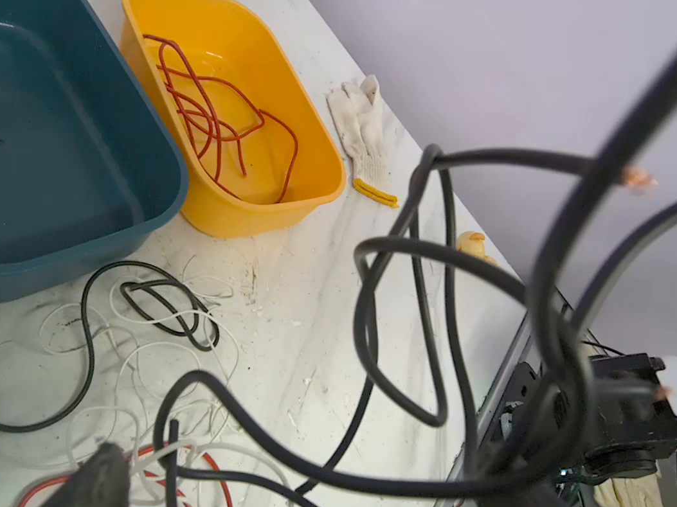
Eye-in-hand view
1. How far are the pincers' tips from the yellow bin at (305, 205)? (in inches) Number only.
10.9
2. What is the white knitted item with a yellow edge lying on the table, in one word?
Glove
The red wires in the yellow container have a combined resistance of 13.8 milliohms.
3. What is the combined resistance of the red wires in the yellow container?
Their combined resistance is 13.8 milliohms.
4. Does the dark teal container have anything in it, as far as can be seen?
No, the visible part of the teal container is empty.
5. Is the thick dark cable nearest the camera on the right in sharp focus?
No, the part of the cable closest to the camera on the right looks blurry.
